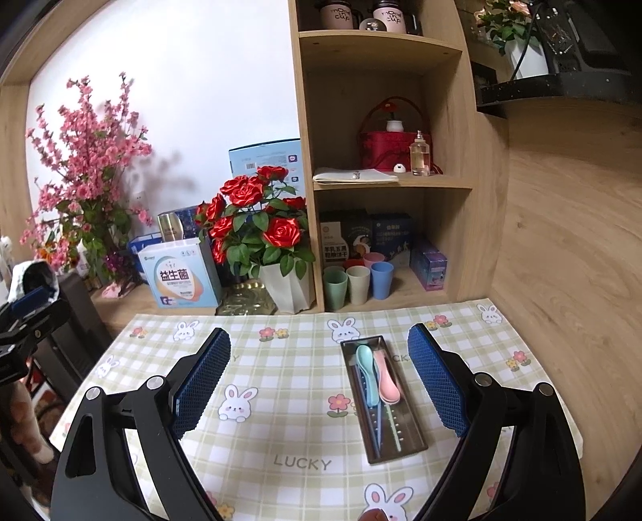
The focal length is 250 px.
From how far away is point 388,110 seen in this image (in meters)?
0.655

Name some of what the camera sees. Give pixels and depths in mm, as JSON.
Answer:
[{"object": "checked tablecloth", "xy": [281, 421], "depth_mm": 391}, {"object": "pink spoon", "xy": [387, 381], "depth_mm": 430}, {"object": "blue spoon", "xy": [367, 371], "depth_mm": 468}, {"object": "dark tray", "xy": [403, 437], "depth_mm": 333}]

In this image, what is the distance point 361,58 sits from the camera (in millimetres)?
510

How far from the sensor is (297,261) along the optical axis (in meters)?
0.567

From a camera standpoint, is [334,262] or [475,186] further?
[334,262]

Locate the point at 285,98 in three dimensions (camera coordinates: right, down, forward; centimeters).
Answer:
(-11.5, -60.4, 74.4)

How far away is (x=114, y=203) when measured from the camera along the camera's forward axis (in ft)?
2.687

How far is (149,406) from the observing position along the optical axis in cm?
5.7

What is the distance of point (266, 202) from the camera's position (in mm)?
530

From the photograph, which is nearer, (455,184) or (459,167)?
(455,184)

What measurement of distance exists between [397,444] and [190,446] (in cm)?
37.2

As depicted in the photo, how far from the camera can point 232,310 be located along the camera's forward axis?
77.9 cm

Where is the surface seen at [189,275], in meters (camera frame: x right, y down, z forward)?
(-0.420, 0.029, 0.747)

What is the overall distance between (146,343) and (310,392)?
0.515 metres

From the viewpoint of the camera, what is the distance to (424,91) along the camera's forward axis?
63.1 centimetres

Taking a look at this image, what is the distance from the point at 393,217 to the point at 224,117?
2.446 ft

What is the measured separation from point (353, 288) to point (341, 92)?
2.155ft
